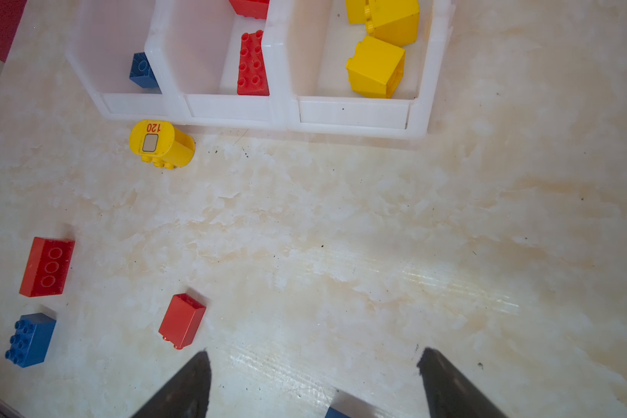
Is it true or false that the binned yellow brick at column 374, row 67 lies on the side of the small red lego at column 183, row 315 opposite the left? true
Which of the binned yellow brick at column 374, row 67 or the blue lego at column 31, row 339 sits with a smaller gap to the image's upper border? the binned yellow brick
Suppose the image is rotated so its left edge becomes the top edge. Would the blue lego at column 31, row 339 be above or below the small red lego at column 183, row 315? above
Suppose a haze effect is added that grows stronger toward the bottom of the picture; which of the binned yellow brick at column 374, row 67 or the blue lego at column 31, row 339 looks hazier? the blue lego
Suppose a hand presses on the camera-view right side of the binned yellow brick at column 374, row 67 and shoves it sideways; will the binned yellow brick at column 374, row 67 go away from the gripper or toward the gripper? toward the gripper
